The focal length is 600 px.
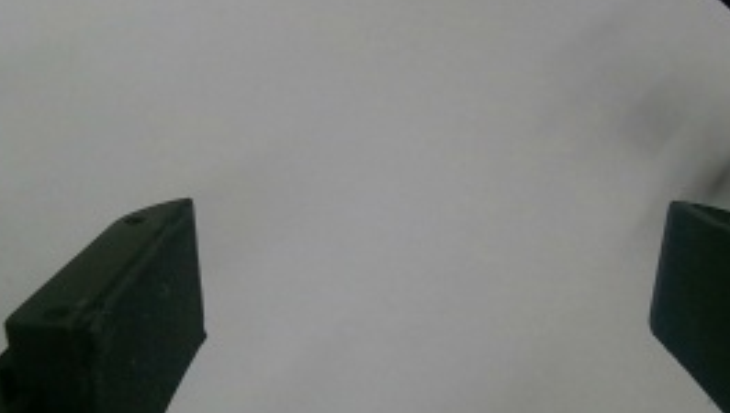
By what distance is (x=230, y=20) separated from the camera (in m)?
0.28

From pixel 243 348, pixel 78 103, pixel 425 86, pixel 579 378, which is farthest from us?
pixel 425 86

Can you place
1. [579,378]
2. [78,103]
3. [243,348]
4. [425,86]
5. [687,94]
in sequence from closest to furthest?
1. [243,348]
2. [78,103]
3. [579,378]
4. [425,86]
5. [687,94]

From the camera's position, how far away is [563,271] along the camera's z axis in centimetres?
28.3

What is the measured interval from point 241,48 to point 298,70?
2.8 cm

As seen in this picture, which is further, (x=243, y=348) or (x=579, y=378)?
(x=579, y=378)

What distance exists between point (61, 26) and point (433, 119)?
6.70 inches

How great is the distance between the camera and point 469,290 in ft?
0.84

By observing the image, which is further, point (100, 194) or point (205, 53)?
point (205, 53)

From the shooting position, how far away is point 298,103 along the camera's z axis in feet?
0.90

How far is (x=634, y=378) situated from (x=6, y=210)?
10.38 inches

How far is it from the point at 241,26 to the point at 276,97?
0.139 feet

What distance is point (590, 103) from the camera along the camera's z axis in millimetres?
360

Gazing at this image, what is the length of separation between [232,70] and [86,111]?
0.215 ft

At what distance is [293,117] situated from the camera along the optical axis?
268mm

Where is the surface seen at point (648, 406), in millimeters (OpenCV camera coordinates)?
(127, 89, 263)

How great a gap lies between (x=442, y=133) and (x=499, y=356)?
0.11 metres

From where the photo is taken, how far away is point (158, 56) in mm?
257

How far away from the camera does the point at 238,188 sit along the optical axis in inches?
9.39

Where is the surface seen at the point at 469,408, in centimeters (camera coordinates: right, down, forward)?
(4.0, 7.8, 22.8)

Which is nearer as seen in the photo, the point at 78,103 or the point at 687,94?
the point at 78,103

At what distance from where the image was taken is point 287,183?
0.816ft

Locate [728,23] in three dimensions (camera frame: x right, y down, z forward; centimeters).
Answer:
(29.0, -14.6, 47.8)
